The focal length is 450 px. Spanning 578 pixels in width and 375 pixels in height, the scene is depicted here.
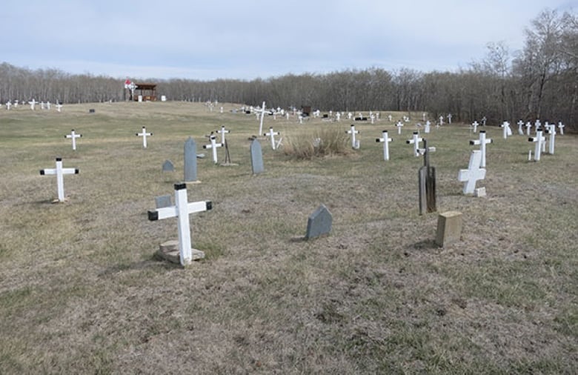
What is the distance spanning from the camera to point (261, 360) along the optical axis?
3.15 meters

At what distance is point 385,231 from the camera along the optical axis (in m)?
6.00

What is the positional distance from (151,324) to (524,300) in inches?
125

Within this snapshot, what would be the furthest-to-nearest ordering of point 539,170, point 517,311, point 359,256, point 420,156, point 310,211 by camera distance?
point 420,156 → point 539,170 → point 310,211 → point 359,256 → point 517,311

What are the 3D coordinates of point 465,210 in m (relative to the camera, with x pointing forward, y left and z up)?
(6.92, -2.73, -0.35)

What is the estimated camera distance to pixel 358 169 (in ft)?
42.1

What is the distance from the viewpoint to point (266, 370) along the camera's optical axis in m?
3.03

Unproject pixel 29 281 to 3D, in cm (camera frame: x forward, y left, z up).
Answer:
(491, 284, -103)

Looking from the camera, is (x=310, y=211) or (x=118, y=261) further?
(x=310, y=211)

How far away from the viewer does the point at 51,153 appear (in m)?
19.5

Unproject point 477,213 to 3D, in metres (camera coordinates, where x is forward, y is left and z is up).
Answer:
(6.61, -2.78, -0.39)

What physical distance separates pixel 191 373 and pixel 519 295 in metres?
2.88

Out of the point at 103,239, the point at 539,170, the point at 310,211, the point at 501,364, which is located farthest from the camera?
the point at 539,170

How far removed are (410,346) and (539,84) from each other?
38.3m

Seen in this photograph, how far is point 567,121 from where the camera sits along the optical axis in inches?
1276

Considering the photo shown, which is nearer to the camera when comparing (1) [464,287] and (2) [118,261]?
(1) [464,287]

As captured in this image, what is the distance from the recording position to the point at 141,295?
14.2 ft

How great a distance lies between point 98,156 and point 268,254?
1569 cm

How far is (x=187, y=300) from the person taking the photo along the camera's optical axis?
4160mm

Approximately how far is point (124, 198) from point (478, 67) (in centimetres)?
4432

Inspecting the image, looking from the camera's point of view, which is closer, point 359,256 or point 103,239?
point 359,256

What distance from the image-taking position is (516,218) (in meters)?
6.39

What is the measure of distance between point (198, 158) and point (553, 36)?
30120mm
